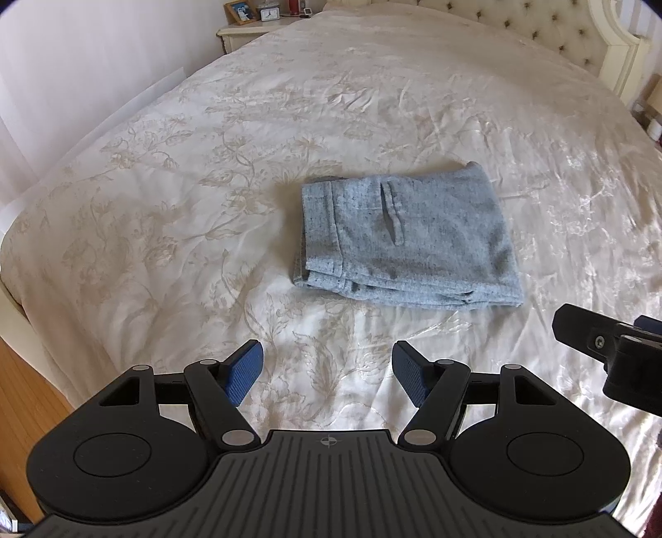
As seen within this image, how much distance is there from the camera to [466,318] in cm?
31.5

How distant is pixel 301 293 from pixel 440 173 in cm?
28.2

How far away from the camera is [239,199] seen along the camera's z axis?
1.356 ft

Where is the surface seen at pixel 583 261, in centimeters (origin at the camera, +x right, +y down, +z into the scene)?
(38.8, -2.8, 34.9)

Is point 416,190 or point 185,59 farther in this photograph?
point 185,59

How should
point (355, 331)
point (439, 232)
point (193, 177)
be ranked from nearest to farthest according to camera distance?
point (355, 331) < point (439, 232) < point (193, 177)

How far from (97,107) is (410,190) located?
170.2 cm

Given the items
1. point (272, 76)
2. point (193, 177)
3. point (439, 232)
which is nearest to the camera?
point (439, 232)

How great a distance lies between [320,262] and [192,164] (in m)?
0.308

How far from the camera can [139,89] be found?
1.260m

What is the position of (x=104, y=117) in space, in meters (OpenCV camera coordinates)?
(-1.192, -0.869, 1.169)

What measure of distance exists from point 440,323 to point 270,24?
1.841 meters

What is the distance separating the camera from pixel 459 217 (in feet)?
1.265

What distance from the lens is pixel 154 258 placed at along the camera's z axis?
36.3cm

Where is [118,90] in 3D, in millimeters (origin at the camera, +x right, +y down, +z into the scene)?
(-1134, -1031, 1160)

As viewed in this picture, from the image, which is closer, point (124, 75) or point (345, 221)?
point (345, 221)

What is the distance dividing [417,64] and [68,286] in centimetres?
94.4

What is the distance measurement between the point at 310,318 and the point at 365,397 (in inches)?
3.93

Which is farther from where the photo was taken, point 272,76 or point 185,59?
point 185,59

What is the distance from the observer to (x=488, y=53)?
817mm

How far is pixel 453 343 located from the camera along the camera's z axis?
301 millimetres

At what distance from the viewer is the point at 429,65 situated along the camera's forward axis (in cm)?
68.8

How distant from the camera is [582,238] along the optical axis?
0.371 metres
